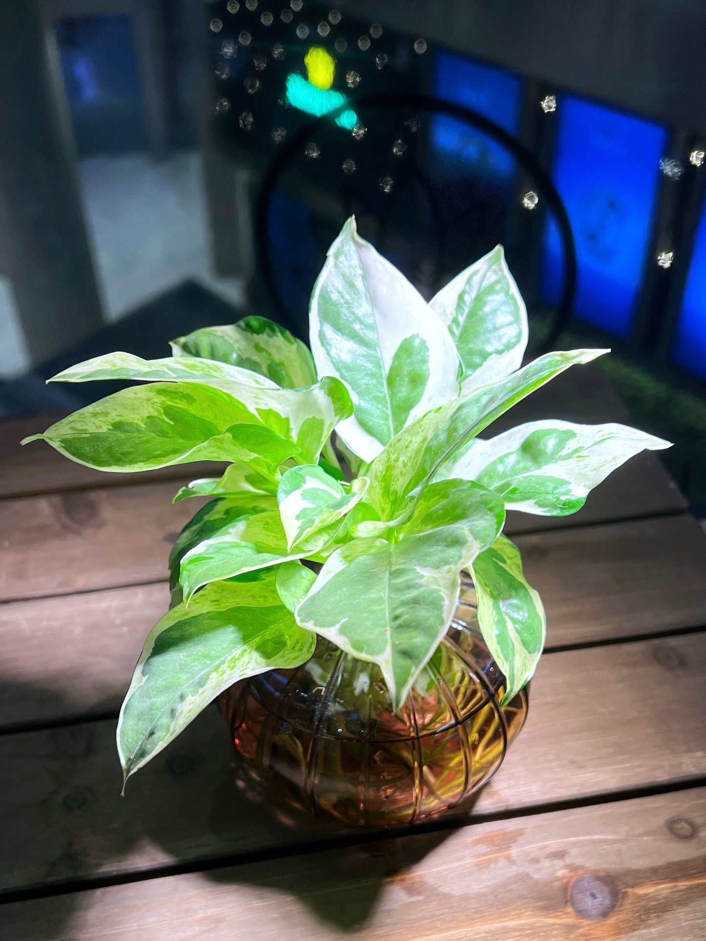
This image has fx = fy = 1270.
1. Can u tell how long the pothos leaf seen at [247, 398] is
4.5 inches
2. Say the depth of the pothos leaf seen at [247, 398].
19.5 inches
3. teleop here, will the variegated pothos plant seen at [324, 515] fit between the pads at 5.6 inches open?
No
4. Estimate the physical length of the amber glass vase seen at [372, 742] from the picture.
5.0 inches
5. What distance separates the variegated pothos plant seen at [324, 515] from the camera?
18.8 inches
